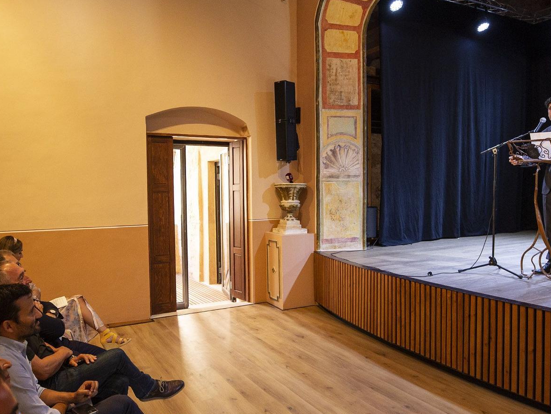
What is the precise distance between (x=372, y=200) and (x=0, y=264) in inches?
236

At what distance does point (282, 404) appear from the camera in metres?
3.03

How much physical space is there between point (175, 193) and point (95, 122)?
144 cm

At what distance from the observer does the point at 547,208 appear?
4.09m

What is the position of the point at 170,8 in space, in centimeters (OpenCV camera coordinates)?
(-119, -224, 499)

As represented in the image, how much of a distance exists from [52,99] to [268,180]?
2559 millimetres

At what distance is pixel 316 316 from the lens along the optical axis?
16.8 ft

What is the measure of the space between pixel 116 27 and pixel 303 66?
2.23 m

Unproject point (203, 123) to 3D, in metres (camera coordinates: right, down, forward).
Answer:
(-0.87, -1.01, 5.37)

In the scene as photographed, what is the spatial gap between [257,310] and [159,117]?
2543mm

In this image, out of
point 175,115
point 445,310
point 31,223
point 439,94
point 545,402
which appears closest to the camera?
point 545,402

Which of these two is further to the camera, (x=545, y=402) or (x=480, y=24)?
(x=480, y=24)

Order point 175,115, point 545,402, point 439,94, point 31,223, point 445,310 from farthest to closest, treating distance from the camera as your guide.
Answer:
1. point 439,94
2. point 175,115
3. point 31,223
4. point 445,310
5. point 545,402

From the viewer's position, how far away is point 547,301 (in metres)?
3.09

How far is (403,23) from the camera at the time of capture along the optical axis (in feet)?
21.5

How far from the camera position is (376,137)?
7257 millimetres

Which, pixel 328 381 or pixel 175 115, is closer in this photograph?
pixel 328 381

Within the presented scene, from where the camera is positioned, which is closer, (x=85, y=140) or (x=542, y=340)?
(x=542, y=340)

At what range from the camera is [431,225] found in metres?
7.00

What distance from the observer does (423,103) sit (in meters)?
6.84

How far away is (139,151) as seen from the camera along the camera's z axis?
4895mm

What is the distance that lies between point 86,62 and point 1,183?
149cm

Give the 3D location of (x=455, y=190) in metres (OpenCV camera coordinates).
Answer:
(2.93, -0.28, 7.28)
